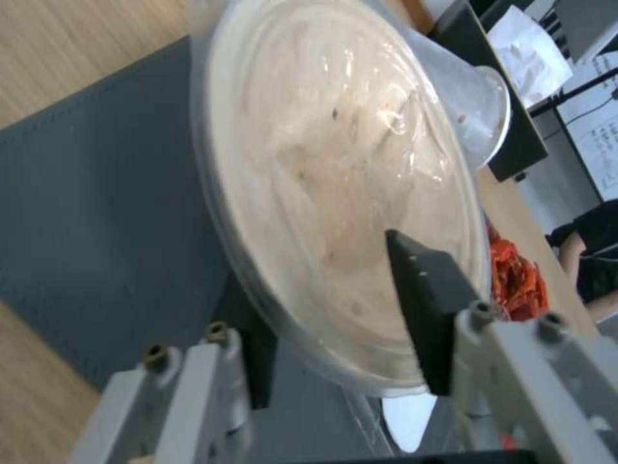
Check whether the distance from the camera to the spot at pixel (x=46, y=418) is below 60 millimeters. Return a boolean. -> False
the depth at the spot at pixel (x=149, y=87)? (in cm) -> 15.5
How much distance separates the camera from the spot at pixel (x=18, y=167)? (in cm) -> 11.0
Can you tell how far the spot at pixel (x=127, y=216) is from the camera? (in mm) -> 128
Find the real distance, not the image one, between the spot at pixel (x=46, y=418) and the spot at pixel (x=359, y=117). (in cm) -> 17.0
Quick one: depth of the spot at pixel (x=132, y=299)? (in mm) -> 119
